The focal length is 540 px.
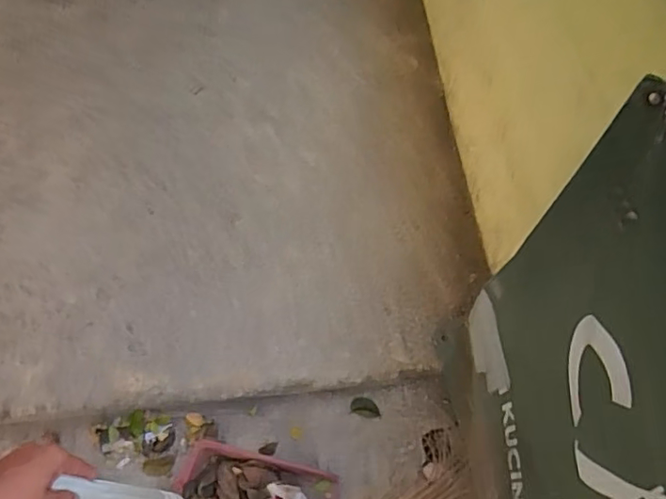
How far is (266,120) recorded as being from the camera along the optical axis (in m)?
1.312

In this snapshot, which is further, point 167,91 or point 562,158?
point 167,91

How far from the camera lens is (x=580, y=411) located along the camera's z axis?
0.613m

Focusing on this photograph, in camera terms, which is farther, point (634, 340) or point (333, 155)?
point (333, 155)

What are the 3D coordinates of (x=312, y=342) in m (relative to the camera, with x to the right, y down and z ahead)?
(-0.040, 0.181, 1.051)

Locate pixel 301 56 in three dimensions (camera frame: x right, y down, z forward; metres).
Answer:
(-0.085, -0.518, 1.455)

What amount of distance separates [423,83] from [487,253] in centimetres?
51.2

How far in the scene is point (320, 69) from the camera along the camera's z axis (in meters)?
1.431

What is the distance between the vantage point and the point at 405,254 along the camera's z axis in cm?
114.7

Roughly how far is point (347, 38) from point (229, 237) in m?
0.694

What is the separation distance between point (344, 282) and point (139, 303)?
415 mm

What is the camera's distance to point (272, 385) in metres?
1.011

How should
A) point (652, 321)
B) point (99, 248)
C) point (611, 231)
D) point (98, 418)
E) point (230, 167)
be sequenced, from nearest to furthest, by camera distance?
1. point (652, 321)
2. point (611, 231)
3. point (98, 418)
4. point (99, 248)
5. point (230, 167)

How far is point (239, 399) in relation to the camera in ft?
3.382

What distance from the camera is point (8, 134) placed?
1.262 m

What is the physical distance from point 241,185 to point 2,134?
59.2 centimetres

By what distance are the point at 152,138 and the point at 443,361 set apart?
81.8 cm

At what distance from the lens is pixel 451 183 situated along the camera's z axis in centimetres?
122.1

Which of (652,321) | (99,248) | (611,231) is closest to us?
(652,321)

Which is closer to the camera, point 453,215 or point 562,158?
point 562,158

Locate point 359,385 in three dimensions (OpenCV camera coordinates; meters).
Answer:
(0.051, 0.259, 1.031)

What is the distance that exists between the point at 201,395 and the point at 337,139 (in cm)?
66.3

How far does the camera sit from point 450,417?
39.96 inches
